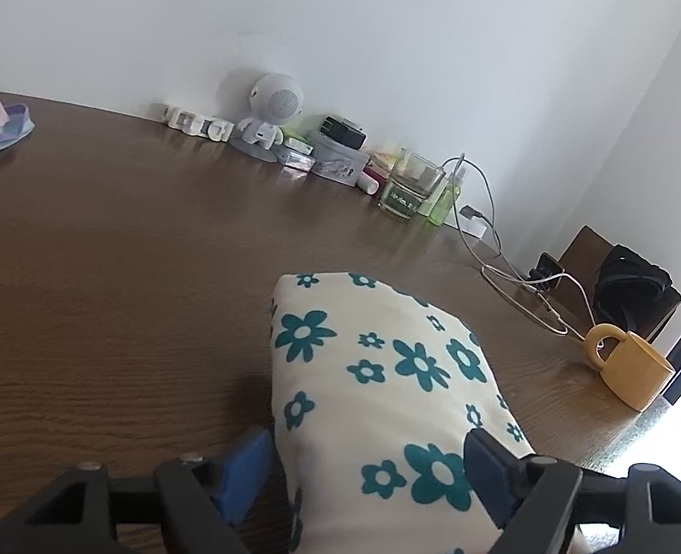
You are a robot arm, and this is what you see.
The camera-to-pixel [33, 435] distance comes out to 0.147 metres.
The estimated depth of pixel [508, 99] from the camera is 1.045 metres.
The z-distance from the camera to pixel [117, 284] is 0.260 metres.
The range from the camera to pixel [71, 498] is 0.074 metres.
